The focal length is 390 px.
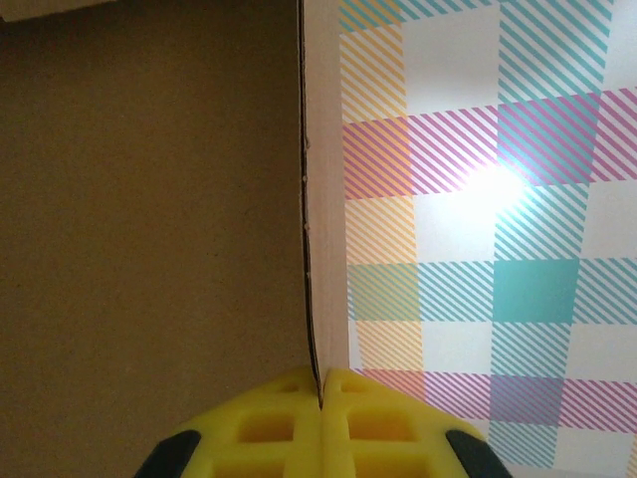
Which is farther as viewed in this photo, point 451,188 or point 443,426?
point 451,188

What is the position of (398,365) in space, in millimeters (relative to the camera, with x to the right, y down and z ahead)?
(121, 179, 557)

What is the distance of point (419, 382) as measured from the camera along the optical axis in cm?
56.1

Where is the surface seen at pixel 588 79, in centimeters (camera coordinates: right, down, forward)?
(25.2, -14.8, 35.5)

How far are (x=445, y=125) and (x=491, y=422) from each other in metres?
0.432

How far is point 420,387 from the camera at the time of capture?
1.855ft

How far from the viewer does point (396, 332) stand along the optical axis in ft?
1.741

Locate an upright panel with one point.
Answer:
[150,229]

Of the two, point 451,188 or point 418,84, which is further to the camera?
point 451,188

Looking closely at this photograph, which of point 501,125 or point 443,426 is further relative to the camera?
point 501,125

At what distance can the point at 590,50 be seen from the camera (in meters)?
0.345

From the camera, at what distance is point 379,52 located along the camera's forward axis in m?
0.387

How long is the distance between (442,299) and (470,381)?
142mm

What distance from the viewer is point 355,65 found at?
1.302 feet

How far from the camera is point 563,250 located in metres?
0.428

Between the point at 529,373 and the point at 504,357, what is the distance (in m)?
0.041

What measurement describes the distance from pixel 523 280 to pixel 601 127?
17.9 centimetres

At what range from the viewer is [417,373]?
21.87 inches
